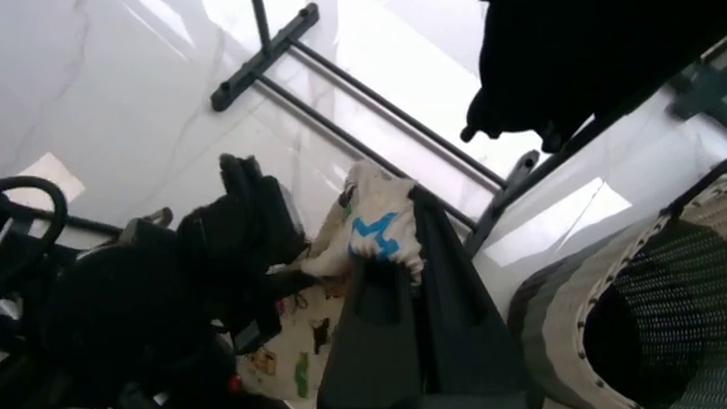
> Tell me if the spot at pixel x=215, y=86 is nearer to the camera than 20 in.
Nope
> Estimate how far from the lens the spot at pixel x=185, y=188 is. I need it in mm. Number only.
922
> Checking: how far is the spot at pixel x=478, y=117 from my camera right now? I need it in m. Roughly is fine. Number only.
0.65
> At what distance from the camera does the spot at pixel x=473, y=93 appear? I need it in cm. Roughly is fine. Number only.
107
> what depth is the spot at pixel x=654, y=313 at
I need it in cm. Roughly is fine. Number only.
87
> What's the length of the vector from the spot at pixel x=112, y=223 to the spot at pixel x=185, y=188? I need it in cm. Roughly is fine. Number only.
17
